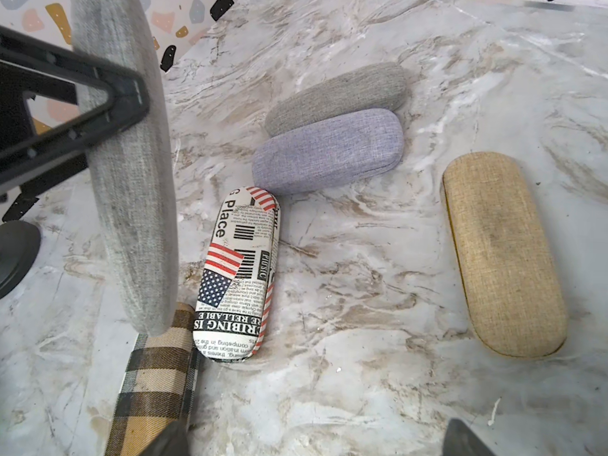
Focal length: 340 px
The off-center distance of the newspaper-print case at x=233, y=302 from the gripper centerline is 7 cm left.
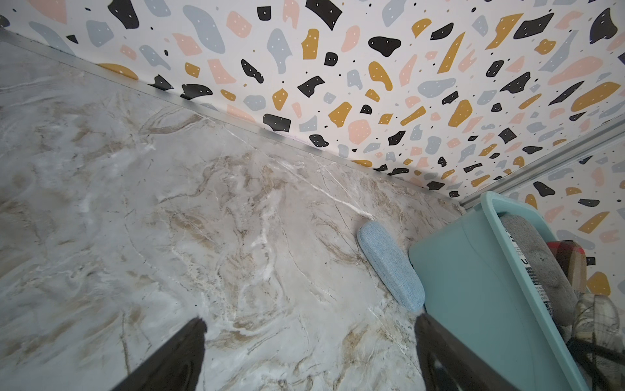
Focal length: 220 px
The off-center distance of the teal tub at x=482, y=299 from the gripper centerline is 25 cm right.
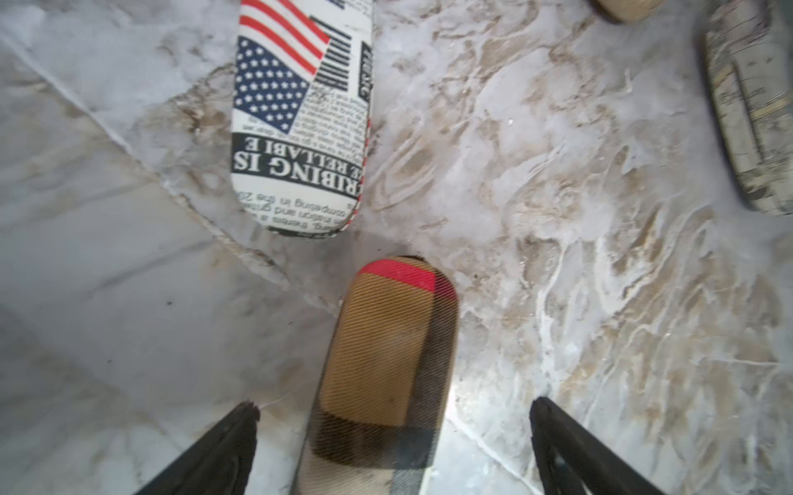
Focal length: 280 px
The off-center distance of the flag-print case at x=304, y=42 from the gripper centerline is 4 cm left.
